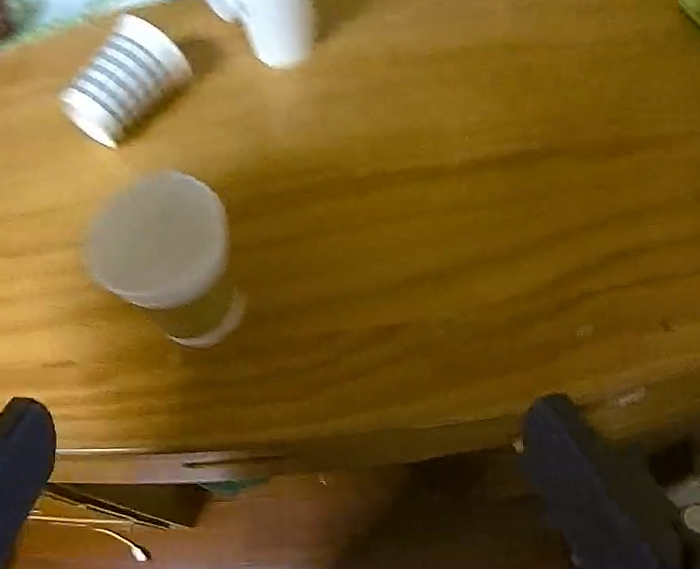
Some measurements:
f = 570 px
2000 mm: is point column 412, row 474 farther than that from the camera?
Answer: No
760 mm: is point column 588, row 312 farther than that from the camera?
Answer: No
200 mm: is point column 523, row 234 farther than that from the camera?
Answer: Yes
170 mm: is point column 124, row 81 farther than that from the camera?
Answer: Yes
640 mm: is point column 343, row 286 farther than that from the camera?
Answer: No
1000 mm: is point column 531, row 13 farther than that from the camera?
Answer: No
